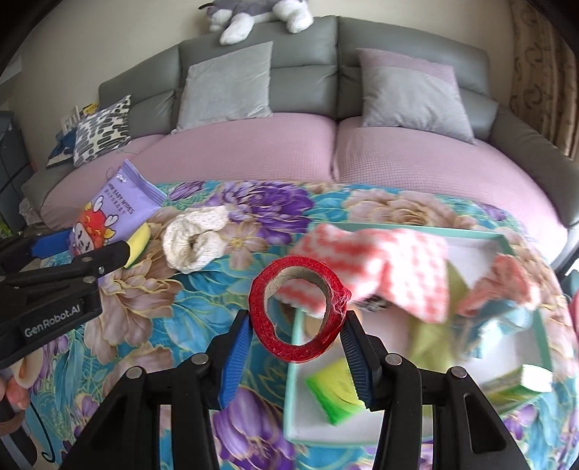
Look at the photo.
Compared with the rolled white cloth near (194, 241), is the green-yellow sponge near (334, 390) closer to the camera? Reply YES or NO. YES
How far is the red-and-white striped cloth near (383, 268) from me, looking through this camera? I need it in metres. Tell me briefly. Looks like 0.156 m.
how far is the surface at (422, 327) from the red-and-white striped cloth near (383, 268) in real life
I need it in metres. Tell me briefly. About 0.083 m apart.
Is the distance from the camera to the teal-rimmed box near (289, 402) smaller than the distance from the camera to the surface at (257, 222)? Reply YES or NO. YES
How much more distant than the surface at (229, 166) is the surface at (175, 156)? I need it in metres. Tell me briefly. Approximately 0.092 m.
